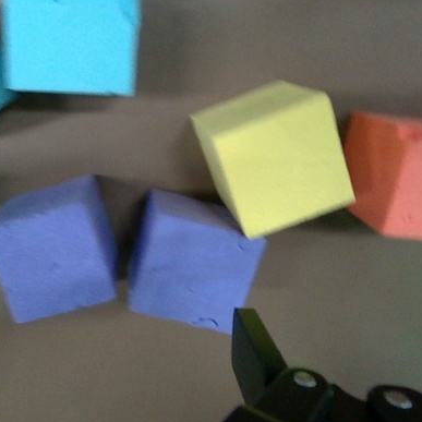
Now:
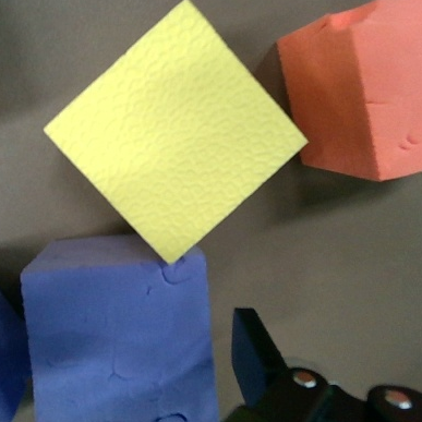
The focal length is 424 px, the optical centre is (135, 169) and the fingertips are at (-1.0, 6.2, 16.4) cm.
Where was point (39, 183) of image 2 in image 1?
[159, 148]
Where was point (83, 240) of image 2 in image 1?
[176, 196]
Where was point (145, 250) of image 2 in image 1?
[227, 221]
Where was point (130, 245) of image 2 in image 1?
[212, 212]
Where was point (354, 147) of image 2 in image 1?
[375, 208]
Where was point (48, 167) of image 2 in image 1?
[169, 141]
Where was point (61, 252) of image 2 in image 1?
[169, 202]
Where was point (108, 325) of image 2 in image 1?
[196, 259]
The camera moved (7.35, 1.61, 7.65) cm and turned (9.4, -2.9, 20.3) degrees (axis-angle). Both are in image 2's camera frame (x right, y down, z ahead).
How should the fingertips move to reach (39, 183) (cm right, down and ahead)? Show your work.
In image 1: (159, 148)
Lens distortion: small
With the camera's turn undone = (159, 148) rotated by (-9.4, 2.9, -20.3) degrees = (184, 205)
Shift in x = 184 − 39 = 145 px
Pixels from centre = 184 − 135 = 49 px
Depth = (focal length × move right − pixels from centre × move ahead) / shift = (424 × 7.35 − 49 × 7.65) / 145 = (3116.4 − 374.85) / 145 = 2741.55 / 145 = 18.9 cm
Right of the camera = (x − centre x) × depth / focal length = (39 − 135) × 18.9 / 424 = -4.3 cm
Down from the camera = (y − centre y) × depth / focal length = (183 − 169) × 18.9 / 424 = 0.6 cm
From the fingertips = (right, down, depth) − fingertips = (-4.3, 0.6, 18.9) − (-1.0, 6.2, 16.4) = (-3.3, -5.6, 2.5) cm
Would closing now pinch that exact spot? no
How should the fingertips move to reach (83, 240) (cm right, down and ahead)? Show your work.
In image 1: (176, 196)
Lens distortion: small
With the camera's turn undone = (176, 196) rotated by (-9.4, 2.9, -20.3) degrees = (218, 246)
Shift in x = 218 − 83 = 135 px
Pixels from centre = 218 − 135 = 83 px
Depth = (focal length × move right − pixels from centre × move ahead) / shift = (424 × 7.35 − 83 × 7.65) / 135 = (3116.4 − 634.95) / 135 = 2481.45 / 135 = 18.4 cm
Right of the camera = (x − centre x) × depth / focal length = (83 − 135) × 18.4 / 424 = -2.3 cm
Down from the camera = (y − centre y) × depth / focal length = (240 − 169) × 18.4 / 424 = 3.1 cm
From the fingertips = (right, down, depth) − fingertips = (-2.3, 3.1, 18.4) − (-1.0, 6.2, 16.4) = (-1.3, -3.1, 2.0) cm
Would closing now pinch that exact spot? no
